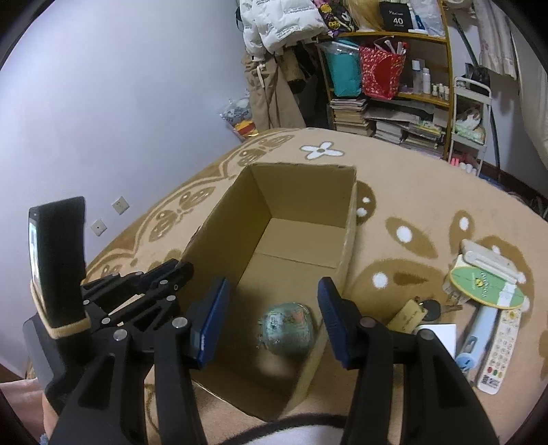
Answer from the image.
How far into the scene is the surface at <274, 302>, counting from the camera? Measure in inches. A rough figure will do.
About 10in from the camera.
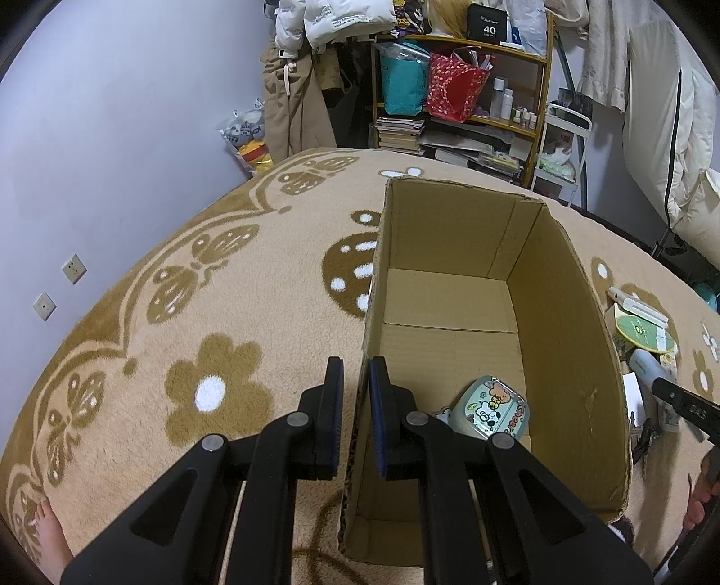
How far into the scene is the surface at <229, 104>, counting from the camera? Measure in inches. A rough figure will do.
About 37in from the camera.
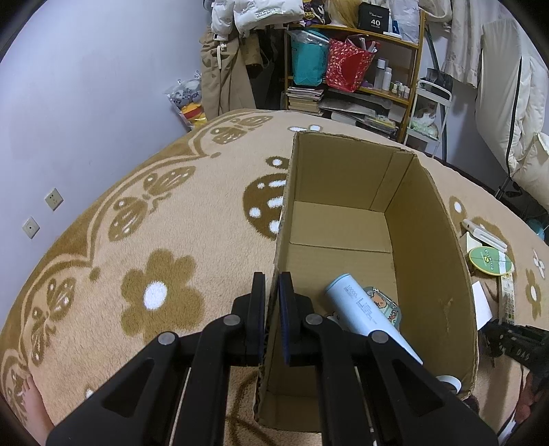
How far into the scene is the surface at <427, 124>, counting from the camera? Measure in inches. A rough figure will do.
About 31in from the camera.
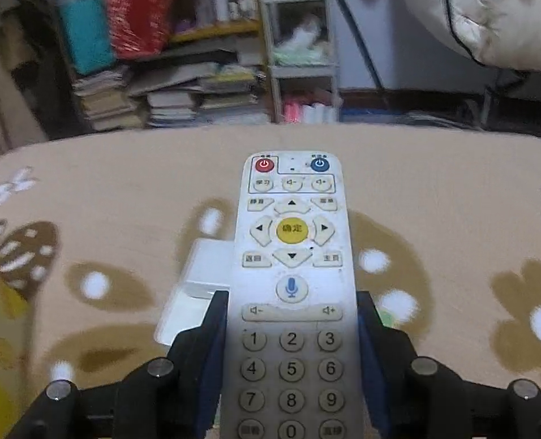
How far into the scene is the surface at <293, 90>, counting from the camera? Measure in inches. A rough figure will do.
About 44in from the camera.
